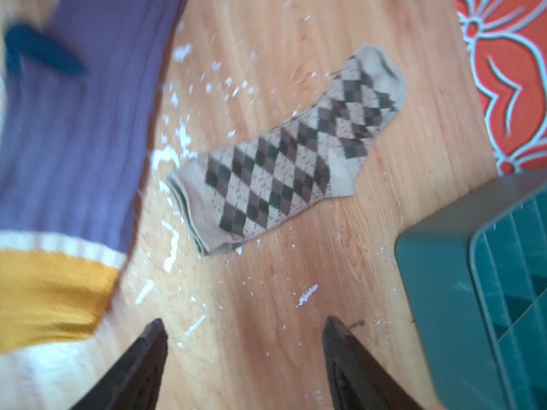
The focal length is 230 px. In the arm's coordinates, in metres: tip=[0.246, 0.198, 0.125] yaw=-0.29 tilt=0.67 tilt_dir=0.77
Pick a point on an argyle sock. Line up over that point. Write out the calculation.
Argyle sock: at (247, 185)
Where the gripper would land: (195, 274)
Error right in the image ≈ 0.046 m
Error up in the image ≈ 0.075 m
Image right, in the arm's axes = (cos(yaw), sin(yaw)) = (cos(-0.29), sin(-0.29)) = (0.958, -0.286)
Image up, in the arm's axes = (-sin(yaw), cos(yaw)) = (0.286, 0.958)
Move = error right * image right + error up * image up = 0.046 * (0.958, -0.286) + 0.075 * (0.286, 0.958) = (0.066, 0.059) m
Target = tip + move = (0.246, 0.198) + (0.066, 0.059) = (0.312, 0.257) m
Length of the move = sqrt(0.066^2 + 0.059^2) = 0.089 m
Lined up before moving (within 0.02 m)? 0.089 >= 0.02, so no
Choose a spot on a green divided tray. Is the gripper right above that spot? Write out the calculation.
Green divided tray: at (489, 259)
Where the gripper would land: (195, 274)
Error right in the image ≈ 0.297 m
Error up in the image ≈ 0.006 m
Image right, in the arm's axes = (cos(yaw), sin(yaw)) = (cos(-0.29), sin(-0.29)) = (0.958, -0.286)
Image up, in the arm's axes = (-sin(yaw), cos(yaw)) = (0.286, 0.958)
Move = error right * image right + error up * image up = 0.297 * (0.958, -0.286) + 0.006 * (0.286, 0.958) = (0.286, -0.079) m
Target = tip + move = (0.246, 0.198) + (0.286, -0.079) = (0.532, 0.119) m
Length of the move = sqrt(0.286^2 + (-0.079)^2) = 0.297 m
Lined up (within 0.02 m)? 0.297 >= 0.02, so no
